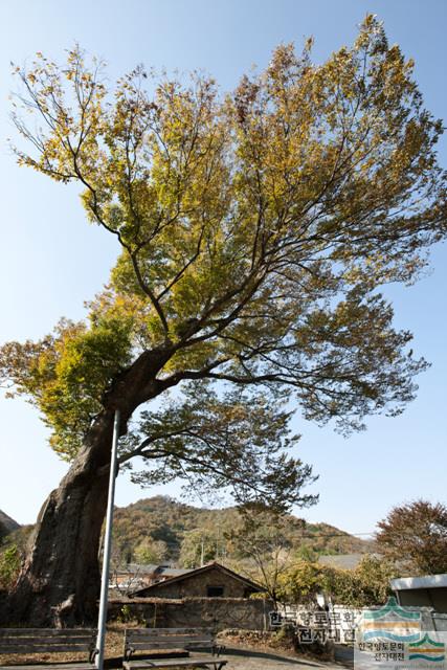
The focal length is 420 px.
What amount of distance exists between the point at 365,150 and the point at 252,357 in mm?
6552

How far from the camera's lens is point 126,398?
10930mm

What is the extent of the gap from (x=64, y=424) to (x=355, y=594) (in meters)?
20.8

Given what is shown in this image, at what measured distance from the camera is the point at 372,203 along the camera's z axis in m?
9.51

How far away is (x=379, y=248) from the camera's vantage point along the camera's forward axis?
10.4m

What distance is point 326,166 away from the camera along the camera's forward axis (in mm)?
9039

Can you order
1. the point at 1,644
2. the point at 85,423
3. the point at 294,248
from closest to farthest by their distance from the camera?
the point at 1,644
the point at 294,248
the point at 85,423

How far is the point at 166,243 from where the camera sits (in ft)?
36.8

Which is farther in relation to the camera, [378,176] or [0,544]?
[0,544]

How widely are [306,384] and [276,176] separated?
6.03m

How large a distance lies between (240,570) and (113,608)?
53.8ft

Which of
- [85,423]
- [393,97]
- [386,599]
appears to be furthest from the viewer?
[386,599]

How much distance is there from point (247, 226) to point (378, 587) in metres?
22.2

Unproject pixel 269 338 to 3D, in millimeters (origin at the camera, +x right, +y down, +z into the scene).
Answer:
(1352, 108, 12398)

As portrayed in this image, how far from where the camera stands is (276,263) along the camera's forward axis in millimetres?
10695

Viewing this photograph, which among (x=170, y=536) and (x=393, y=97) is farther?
(x=170, y=536)

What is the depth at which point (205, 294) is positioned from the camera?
11180 millimetres

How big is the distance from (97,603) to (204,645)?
379 cm

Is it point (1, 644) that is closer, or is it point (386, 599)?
point (1, 644)

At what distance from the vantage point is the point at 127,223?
995cm

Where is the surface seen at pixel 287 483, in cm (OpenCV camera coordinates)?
(181, 420, 1197)

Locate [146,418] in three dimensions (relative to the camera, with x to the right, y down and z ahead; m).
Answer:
(-2.36, 2.53, 12.84)

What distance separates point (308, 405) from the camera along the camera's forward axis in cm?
1243
